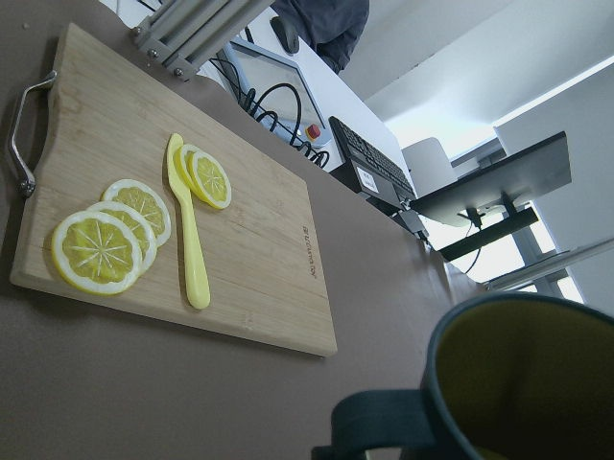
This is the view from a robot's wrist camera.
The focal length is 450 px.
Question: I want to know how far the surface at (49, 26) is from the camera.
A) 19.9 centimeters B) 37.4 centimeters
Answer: B) 37.4 centimeters

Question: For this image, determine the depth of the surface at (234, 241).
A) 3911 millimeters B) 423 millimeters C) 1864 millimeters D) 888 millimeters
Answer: B) 423 millimeters

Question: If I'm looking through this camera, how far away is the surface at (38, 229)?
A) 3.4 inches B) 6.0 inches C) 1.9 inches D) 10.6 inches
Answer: D) 10.6 inches

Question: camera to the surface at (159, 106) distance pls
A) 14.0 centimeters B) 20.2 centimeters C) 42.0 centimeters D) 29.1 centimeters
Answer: C) 42.0 centimeters

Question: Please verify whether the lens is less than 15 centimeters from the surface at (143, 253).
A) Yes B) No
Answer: B) No

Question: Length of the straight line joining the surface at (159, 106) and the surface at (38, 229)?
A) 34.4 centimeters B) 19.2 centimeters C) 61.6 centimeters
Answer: B) 19.2 centimeters

